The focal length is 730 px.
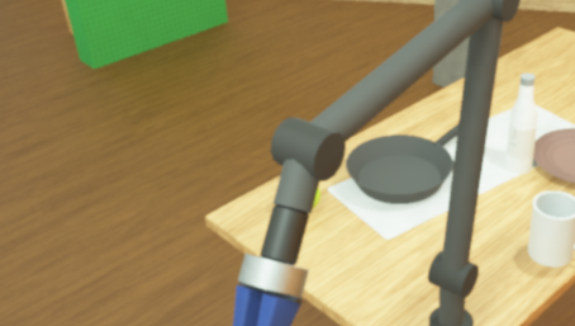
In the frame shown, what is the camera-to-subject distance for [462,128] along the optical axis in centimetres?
103.5

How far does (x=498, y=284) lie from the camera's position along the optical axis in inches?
52.07

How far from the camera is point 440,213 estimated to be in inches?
59.56

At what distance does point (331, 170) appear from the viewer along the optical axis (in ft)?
2.70

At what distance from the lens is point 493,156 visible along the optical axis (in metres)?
1.67

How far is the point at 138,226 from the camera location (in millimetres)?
2788

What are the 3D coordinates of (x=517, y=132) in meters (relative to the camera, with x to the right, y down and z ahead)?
(0.503, -0.066, 1.552)

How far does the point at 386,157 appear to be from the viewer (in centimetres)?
170.0

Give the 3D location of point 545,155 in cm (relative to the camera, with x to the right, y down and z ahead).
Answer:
(59.7, -1.7, 163.9)

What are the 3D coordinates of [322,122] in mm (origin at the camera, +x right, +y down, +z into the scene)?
(40, -46, 825)

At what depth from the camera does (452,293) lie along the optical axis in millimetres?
1158

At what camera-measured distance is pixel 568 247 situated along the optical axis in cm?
132.5
